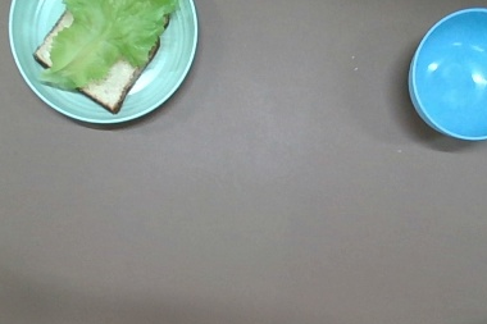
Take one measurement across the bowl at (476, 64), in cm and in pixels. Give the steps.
True size ≈ 14.0 cm
Edges: (474, 8), (474, 140)
Size in pixels = 140 − 8 = 132 px
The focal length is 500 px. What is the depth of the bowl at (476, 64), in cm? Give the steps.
Distance = focal length × true size / size in pixels = 500 × 14.0 / 132 = 53.0 cm
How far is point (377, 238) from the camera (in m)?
0.57
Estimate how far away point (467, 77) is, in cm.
56.1
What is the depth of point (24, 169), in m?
0.56
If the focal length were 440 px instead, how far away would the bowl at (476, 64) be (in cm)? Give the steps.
Distance = focal length × true size / size in pixels = 440 × 14.0 / 132 = 46.7 cm
